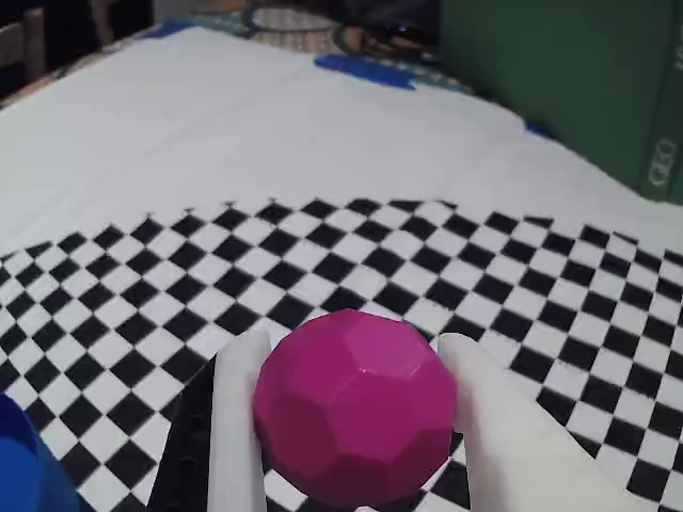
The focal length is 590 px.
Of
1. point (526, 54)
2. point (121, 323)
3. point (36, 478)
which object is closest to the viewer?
point (36, 478)

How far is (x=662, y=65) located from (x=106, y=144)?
43.8 centimetres

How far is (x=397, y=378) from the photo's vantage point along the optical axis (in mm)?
86

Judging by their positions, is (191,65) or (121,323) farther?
(191,65)

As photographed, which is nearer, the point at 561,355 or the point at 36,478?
the point at 36,478

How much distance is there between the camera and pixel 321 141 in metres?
0.441

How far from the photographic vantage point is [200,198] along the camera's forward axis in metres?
0.376

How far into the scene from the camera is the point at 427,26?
0.644m

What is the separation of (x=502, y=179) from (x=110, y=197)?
0.283 meters

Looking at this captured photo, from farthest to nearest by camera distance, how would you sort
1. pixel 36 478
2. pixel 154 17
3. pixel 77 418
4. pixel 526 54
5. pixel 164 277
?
1. pixel 154 17
2. pixel 526 54
3. pixel 164 277
4. pixel 77 418
5. pixel 36 478

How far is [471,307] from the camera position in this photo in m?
0.312

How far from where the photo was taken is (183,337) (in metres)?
0.282

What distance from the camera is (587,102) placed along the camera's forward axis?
0.420 meters

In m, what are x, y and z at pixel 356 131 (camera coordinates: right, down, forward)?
(-0.021, -0.095, 0.456)

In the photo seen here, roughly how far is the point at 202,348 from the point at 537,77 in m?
0.344

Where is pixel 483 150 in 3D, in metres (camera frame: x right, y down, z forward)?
(0.078, -0.078, 0.443)

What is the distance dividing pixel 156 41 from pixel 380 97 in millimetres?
342

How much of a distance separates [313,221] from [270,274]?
5.4 cm

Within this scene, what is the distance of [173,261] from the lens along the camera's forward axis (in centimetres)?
32.7

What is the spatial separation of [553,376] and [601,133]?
0.743 ft

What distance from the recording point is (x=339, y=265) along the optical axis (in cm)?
33.2

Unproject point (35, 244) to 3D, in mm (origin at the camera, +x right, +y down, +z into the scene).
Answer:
(-237, -5, 332)

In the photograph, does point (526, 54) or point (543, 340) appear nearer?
point (543, 340)
